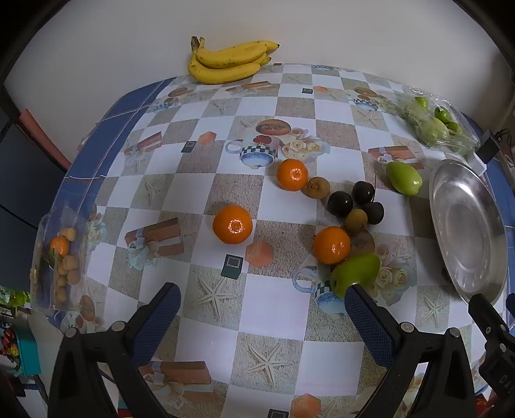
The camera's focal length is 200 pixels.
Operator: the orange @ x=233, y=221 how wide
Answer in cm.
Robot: 3.9
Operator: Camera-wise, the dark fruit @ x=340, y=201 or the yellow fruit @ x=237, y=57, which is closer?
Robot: dark fruit
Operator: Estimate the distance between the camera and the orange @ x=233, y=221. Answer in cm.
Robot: 19.3
